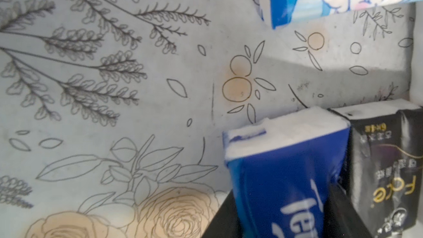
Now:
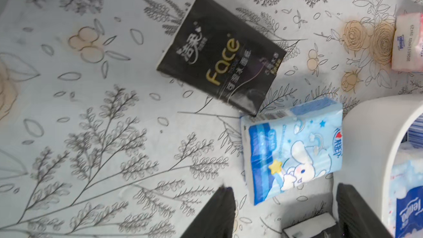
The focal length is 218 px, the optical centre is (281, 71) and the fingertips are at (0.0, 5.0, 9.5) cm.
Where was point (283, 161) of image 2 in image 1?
out of view
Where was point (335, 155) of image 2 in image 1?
out of view
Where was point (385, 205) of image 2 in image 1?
out of view
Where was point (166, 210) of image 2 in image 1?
[125, 33]
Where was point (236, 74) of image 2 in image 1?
out of view
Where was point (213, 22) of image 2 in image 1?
out of view
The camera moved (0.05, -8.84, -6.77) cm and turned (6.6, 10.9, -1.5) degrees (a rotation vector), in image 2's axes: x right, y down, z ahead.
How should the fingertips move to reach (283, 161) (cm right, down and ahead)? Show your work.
In image 1: out of view, so can't triangulate
Depth by eye ~ 14.2 cm
Right of the camera ~ 0.1 cm
Down from the camera ~ 5.5 cm
From the fingertips = (right, down, depth) - fingertips = (0.1, 5.5, 14.2) - (0.0, 5.0, 9.5) = (0.1, 0.5, 4.7) cm
Would closing now pinch that exact spot? no
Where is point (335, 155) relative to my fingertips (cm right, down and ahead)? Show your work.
In image 1: out of view, so can't triangulate
Depth by eye ~ 16.0 cm
Right of the camera ~ 4.0 cm
Down from the camera ~ 5.8 cm
From the fingertips = (right, down, depth) - fingertips = (4.0, 5.8, 16.0) - (0.0, 5.0, 9.5) = (4.0, 0.8, 6.5) cm
Would closing now pinch that exact spot? no
